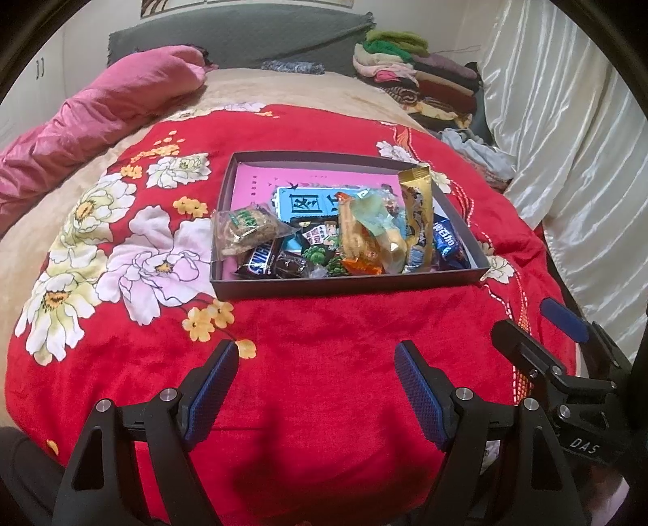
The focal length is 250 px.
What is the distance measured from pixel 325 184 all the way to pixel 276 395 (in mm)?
278

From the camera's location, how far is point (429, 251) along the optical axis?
0.737 ft

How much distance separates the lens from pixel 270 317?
0.199 meters

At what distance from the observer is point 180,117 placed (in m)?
0.466

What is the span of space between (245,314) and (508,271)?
1.161 ft

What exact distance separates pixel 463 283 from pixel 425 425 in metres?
0.224

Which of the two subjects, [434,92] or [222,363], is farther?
[434,92]

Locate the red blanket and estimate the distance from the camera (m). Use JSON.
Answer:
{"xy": [324, 332], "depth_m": 0.204}

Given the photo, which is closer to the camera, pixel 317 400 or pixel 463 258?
pixel 317 400

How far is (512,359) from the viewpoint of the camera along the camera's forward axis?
0.101 meters

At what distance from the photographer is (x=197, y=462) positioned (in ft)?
0.418

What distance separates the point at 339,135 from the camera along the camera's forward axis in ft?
1.544

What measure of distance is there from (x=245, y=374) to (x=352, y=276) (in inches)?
4.62

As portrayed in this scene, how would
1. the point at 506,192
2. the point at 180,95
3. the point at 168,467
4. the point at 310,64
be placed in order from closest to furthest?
the point at 168,467 < the point at 180,95 < the point at 506,192 < the point at 310,64

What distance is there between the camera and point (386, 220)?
26.0 cm

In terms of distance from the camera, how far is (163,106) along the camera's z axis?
1.733ft

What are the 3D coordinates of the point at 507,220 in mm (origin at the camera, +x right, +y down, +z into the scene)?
(356, -106, 364)

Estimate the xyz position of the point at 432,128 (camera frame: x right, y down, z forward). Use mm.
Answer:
(779, -1020, 1371)
